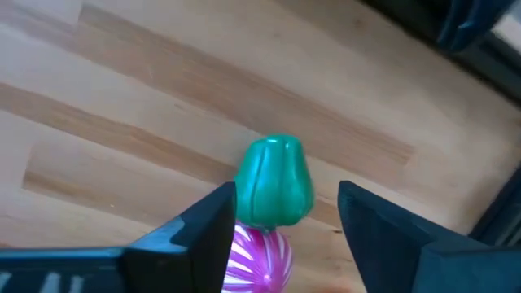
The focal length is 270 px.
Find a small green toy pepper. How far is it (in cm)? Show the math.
Pixel: (275, 198)
Edge pixels: (272, 135), (276, 226)
Size in pixels = sqrt((276 - 272)**2 + (226 - 135)**2) = 91 px
True size ~ 4.9 cm
Depth = focal length * true size / size in pixels = 270 * 4.9 / 91 = 14.5 cm
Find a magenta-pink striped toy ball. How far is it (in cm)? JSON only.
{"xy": [259, 268], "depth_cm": 15.1}
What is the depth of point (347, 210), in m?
0.097
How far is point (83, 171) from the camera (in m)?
0.154
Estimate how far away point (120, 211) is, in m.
0.166
